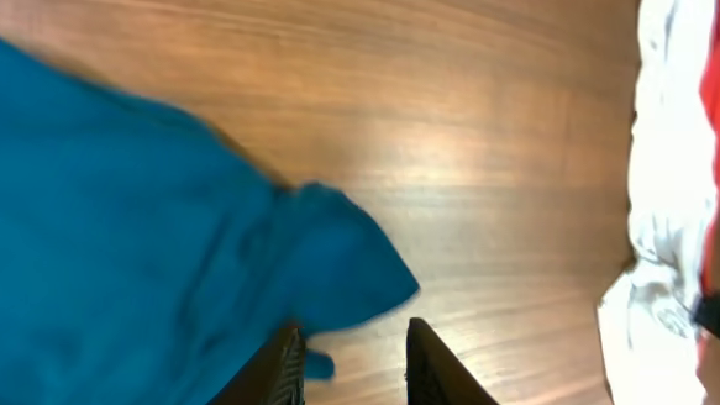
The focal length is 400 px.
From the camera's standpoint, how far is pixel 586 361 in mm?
467

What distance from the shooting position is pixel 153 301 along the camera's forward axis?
0.807 ft

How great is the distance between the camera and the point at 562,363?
0.45 meters

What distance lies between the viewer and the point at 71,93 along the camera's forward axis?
0.22m

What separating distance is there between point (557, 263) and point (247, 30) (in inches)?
14.75

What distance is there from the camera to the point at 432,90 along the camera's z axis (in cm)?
33.2

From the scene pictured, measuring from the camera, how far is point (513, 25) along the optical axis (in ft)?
1.21

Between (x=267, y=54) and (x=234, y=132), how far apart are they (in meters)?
0.06

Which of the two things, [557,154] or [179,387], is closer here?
[179,387]

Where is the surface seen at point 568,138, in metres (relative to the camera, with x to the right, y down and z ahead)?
(0.219, -0.067, 0.419)

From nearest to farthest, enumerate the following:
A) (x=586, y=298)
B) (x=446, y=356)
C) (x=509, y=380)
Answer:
(x=446, y=356) → (x=509, y=380) → (x=586, y=298)

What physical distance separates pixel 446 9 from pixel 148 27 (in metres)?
0.23

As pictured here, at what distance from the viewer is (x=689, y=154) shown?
1.689 feet

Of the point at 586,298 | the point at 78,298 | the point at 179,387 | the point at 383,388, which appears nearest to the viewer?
the point at 78,298

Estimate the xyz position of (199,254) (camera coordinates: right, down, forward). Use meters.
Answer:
(-0.103, 0.033, 0.256)

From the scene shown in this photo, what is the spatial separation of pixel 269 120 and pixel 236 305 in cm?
12.7

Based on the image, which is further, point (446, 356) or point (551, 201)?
point (551, 201)

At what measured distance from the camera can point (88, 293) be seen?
23.0 centimetres

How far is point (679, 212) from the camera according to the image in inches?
20.28

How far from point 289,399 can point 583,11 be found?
48.0 cm

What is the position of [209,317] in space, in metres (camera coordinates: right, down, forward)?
(-0.099, 0.076, 0.263)

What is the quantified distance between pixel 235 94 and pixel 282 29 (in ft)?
0.18

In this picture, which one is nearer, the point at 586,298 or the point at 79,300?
the point at 79,300
